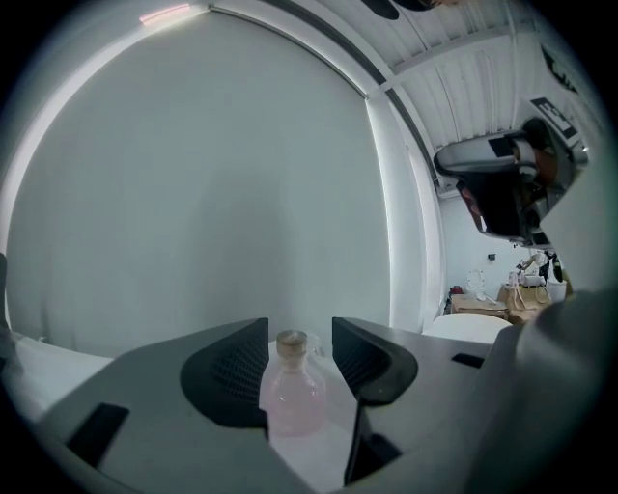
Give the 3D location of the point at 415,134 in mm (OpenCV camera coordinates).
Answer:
(1623, -1725, 1581)

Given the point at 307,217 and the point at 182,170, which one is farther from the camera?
the point at 307,217

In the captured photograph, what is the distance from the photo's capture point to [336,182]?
550mm

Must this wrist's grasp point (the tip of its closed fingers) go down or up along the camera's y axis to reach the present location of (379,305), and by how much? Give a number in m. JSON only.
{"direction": "down", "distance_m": 0.252}

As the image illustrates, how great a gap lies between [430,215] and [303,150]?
1.763 m

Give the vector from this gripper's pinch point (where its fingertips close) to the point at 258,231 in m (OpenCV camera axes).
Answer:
(-0.128, -0.093, 0.224)

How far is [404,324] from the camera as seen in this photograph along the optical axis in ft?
2.337

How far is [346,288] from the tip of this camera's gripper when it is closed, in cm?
44.1

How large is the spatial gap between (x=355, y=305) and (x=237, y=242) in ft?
1.626

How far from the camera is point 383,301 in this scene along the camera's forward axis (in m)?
0.730

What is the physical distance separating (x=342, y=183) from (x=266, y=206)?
0.370 metres

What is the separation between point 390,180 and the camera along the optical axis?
0.874 metres

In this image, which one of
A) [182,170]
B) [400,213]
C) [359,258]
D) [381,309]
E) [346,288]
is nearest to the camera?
[182,170]

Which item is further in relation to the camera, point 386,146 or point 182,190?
point 386,146

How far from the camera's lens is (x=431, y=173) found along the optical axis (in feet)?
7.782

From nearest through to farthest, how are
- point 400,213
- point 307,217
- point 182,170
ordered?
point 182,170
point 307,217
point 400,213

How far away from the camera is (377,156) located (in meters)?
0.904

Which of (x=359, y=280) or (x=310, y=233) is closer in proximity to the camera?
(x=310, y=233)

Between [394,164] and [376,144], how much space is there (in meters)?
0.256

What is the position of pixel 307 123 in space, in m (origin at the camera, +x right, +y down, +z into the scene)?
(-0.006, -0.499, 0.482)

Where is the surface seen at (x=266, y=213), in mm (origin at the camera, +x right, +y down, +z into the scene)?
(-107, -85, 351)

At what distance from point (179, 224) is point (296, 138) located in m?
0.452

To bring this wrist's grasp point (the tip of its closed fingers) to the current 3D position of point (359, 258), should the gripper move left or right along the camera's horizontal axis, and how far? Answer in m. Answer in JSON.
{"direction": "right", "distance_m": 0.207}

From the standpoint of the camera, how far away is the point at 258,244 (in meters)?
0.330

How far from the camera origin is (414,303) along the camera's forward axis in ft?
2.294

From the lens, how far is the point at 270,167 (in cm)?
36.9

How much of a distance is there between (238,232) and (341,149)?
0.616m
